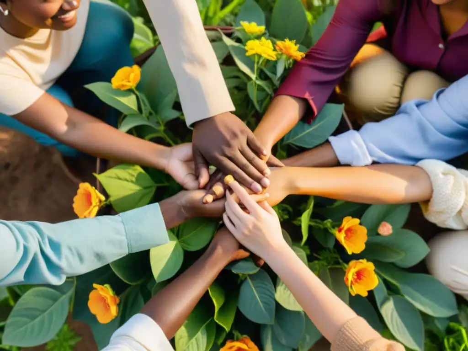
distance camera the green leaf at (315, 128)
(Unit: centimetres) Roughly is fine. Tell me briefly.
It's roughly 110 cm from the lens.

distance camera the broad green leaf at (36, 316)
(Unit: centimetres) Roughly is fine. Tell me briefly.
It's roughly 105 cm from the lens.

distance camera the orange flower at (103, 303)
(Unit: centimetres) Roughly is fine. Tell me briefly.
It's roughly 96 cm from the lens.

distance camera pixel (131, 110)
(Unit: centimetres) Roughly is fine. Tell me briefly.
It's roughly 105 cm from the lens.

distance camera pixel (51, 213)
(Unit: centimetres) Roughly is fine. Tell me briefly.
It's roughly 140 cm from the lens.

